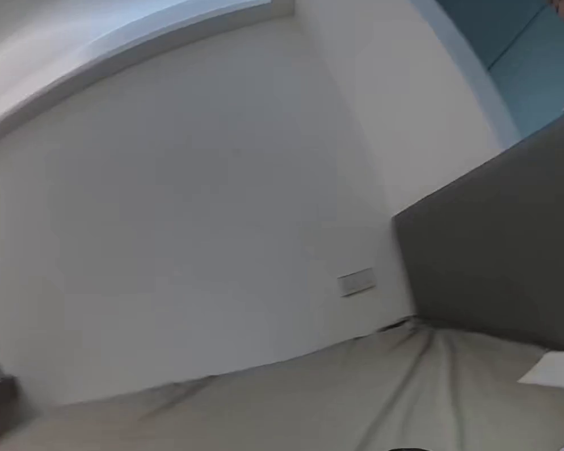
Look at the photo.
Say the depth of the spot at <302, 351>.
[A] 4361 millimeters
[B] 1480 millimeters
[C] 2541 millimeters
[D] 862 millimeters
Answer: [B]
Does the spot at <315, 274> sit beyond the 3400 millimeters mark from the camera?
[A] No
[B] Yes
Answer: [A]
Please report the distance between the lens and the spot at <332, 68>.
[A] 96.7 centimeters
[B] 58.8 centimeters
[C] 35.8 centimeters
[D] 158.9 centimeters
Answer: [D]
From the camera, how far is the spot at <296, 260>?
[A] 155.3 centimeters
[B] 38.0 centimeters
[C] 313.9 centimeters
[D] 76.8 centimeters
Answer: [A]
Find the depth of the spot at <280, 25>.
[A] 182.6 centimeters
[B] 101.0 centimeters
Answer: [A]
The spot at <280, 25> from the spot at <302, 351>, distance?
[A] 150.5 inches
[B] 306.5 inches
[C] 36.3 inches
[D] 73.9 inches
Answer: [D]
